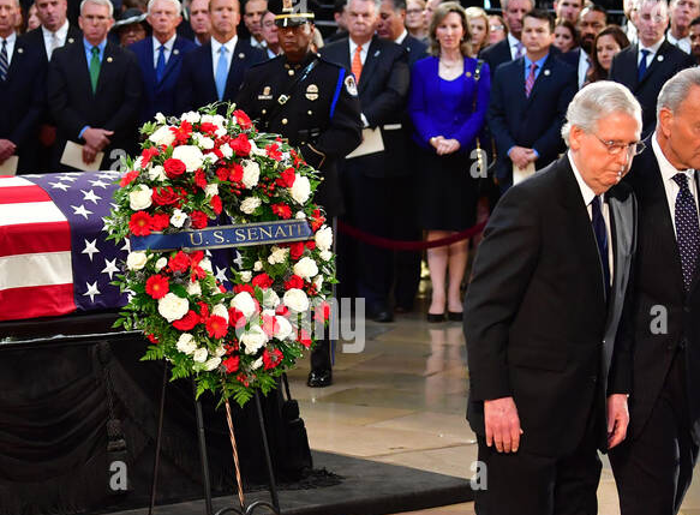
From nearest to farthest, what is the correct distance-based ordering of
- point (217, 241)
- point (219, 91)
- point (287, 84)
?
point (217, 241), point (287, 84), point (219, 91)

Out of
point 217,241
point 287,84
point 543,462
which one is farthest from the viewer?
point 287,84

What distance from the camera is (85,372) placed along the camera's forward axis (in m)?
7.23

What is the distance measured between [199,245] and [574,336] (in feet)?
5.87

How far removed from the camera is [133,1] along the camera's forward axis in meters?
13.2

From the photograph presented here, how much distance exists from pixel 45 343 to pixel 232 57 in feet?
15.3

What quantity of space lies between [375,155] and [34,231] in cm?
541

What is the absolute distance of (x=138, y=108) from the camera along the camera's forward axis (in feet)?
36.0

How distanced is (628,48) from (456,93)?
46.9 inches

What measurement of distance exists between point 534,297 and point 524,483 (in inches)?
19.3

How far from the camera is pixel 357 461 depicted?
809 centimetres

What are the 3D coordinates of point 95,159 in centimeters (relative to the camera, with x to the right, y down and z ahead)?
(-147, -57, 1077)

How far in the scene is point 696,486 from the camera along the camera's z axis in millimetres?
7945

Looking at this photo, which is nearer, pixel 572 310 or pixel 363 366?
pixel 572 310

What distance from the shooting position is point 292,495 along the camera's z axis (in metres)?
7.41

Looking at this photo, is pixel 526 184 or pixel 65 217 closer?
pixel 526 184

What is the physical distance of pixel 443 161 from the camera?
487 inches

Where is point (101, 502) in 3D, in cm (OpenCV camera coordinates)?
(-97, 95, 717)

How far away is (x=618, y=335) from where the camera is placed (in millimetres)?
5069

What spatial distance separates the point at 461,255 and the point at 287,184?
6296 mm

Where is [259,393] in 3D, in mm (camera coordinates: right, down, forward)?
(-337, 507, 6936)

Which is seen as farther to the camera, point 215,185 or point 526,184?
point 215,185

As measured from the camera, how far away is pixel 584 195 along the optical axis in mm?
4937
